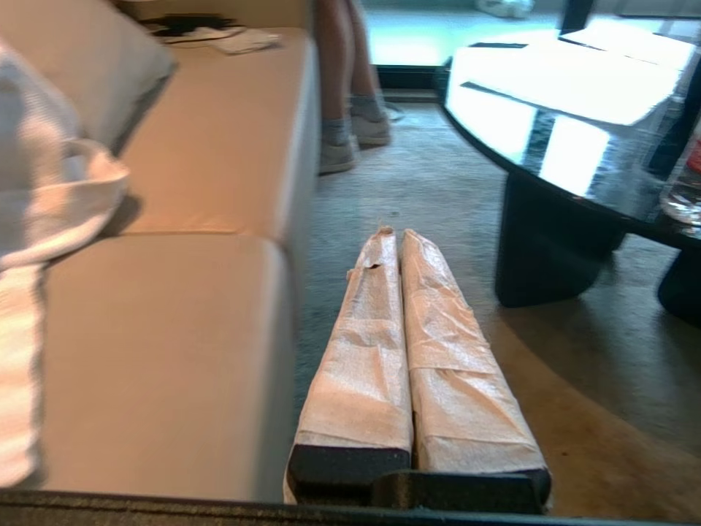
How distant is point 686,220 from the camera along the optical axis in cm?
53.8

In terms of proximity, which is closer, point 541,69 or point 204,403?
point 204,403

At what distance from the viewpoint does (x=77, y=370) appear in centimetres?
36.5

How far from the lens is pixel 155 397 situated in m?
0.351

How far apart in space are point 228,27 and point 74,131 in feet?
2.071

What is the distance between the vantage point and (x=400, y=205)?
1.326 m

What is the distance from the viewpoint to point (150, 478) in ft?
0.991

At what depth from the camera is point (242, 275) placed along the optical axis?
1.562 feet

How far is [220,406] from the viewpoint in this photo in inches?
13.84

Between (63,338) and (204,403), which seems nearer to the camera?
(204,403)

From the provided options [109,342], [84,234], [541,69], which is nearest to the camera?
[109,342]

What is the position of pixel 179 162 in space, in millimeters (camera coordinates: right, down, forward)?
(-227, -133, 628)

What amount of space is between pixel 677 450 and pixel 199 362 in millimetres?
830

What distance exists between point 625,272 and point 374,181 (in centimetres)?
70.9

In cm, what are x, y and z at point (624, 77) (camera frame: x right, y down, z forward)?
(52.7, -35.7, 90.5)

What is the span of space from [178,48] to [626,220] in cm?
85.6

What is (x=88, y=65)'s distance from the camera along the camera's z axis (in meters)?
0.618

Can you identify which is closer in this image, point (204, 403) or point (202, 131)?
point (204, 403)

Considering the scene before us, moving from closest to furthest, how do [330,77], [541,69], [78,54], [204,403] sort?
[204,403] → [78,54] → [541,69] → [330,77]

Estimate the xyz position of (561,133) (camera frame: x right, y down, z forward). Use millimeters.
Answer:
(320, -197, 718)

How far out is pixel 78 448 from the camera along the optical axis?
314 millimetres

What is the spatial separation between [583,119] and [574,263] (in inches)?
12.85

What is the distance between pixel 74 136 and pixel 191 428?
394mm
